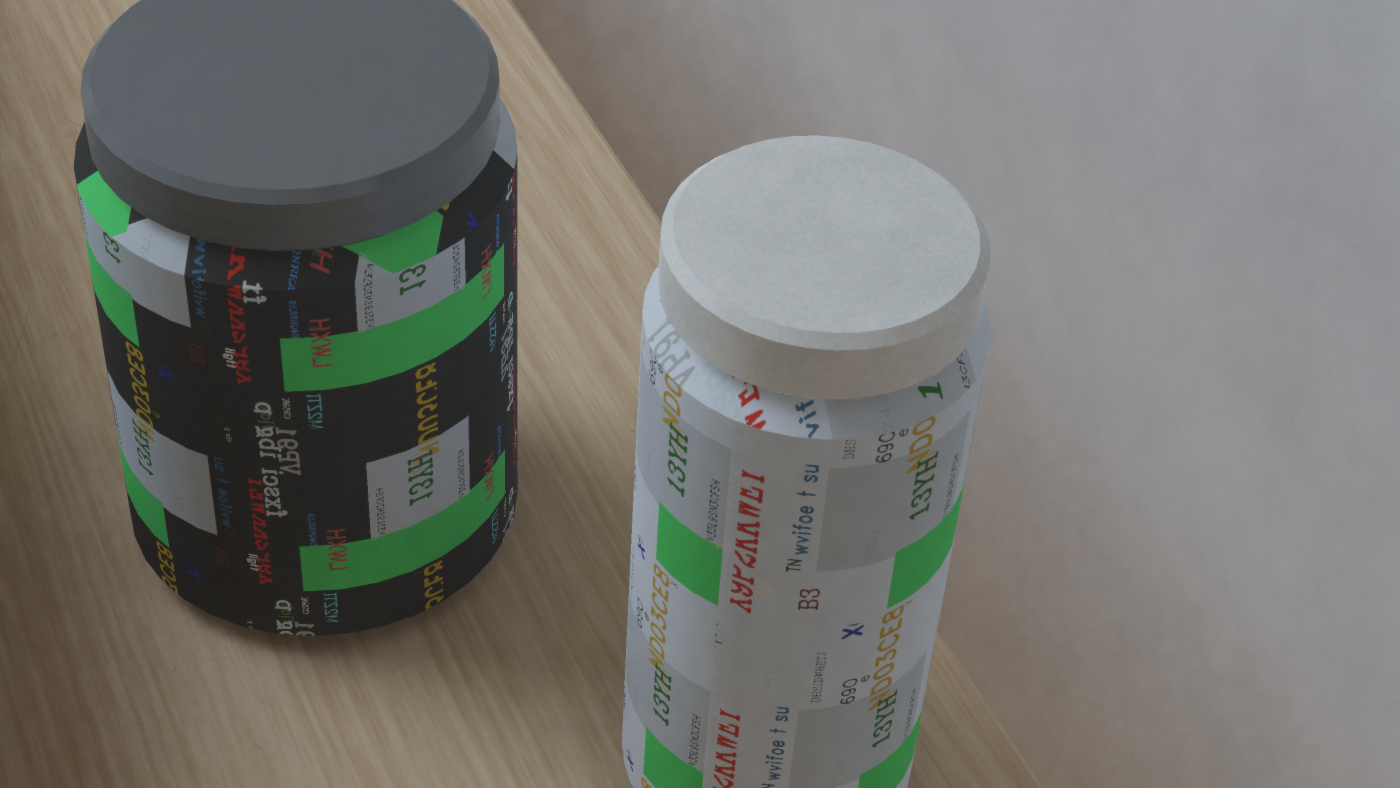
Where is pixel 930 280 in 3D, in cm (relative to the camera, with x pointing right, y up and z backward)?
(3.9, 1.9, -39.6)

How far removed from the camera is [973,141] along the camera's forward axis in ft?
2.789

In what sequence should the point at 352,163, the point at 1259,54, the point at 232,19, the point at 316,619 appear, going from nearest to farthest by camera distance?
the point at 352,163 < the point at 232,19 < the point at 316,619 < the point at 1259,54

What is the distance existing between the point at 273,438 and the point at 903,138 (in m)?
0.469

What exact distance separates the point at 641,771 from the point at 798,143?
5.49 inches

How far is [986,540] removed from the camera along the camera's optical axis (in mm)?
924

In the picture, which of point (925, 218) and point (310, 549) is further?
point (310, 549)

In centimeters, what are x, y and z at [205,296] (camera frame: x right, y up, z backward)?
(-9.4, 1.9, -45.2)

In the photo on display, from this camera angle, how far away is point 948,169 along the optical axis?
34.40 inches

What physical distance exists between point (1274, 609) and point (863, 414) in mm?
385

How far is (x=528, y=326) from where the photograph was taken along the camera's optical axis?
1.976 ft

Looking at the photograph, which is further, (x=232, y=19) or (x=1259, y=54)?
(x=1259, y=54)

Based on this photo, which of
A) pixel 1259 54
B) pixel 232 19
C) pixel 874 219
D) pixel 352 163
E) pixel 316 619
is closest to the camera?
pixel 874 219

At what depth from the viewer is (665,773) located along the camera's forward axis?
1.554ft

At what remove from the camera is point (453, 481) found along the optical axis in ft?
1.654

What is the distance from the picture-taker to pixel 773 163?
41.7cm

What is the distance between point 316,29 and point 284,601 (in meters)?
0.123

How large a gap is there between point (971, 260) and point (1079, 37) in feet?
1.259

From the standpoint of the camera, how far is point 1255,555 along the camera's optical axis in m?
0.747

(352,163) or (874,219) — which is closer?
(874,219)

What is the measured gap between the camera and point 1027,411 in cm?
86.5

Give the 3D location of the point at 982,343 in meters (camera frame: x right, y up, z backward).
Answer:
(0.049, 0.009, -0.414)

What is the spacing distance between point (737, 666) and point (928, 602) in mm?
38
